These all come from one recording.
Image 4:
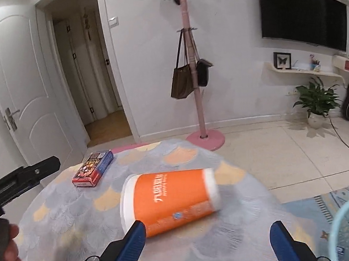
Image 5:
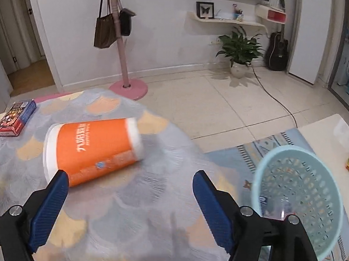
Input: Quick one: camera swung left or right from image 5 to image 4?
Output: left
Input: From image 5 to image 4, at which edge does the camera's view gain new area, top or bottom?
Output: top
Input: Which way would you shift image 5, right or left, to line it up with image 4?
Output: right
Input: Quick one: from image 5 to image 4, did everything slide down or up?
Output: down
